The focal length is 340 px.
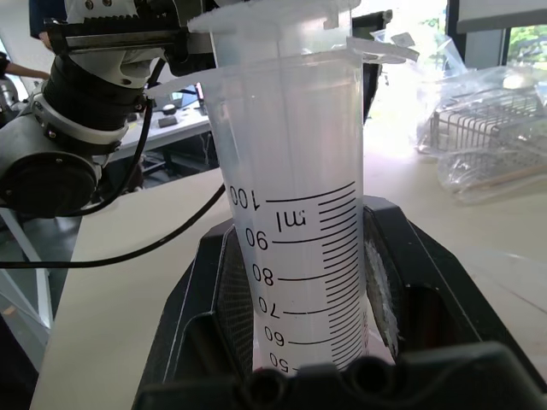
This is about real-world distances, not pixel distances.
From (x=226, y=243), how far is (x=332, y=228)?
0.99 inches

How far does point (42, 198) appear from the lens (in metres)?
0.248

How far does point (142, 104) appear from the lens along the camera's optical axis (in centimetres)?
24.6

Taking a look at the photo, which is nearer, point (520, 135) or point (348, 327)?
point (348, 327)

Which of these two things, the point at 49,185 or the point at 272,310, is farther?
the point at 49,185

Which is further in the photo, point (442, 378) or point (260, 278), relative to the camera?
point (260, 278)

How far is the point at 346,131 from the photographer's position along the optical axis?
73 mm

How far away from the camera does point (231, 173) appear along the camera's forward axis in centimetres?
7.8

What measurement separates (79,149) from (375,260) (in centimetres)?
23.6

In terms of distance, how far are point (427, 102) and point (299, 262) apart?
53.6 centimetres

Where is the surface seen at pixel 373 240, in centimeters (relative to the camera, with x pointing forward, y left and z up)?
(7.7, -2.4, -0.8)

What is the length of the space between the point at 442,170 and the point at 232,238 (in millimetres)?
453

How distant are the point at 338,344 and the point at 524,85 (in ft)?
1.763

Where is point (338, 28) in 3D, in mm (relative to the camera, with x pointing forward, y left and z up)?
(69, -14, 36)

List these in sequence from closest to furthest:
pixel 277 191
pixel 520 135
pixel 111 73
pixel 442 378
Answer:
pixel 442 378, pixel 277 191, pixel 111 73, pixel 520 135

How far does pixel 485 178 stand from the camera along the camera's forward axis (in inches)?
16.46

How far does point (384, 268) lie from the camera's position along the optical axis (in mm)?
70

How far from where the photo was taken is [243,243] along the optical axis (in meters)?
0.084

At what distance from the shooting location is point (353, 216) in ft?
0.263

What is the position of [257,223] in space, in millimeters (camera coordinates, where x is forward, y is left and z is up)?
(78, 3, -4)

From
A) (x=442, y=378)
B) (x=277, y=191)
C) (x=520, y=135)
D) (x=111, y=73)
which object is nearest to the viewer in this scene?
(x=442, y=378)

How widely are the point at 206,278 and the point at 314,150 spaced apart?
0.035 m

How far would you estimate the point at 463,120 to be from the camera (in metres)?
0.455
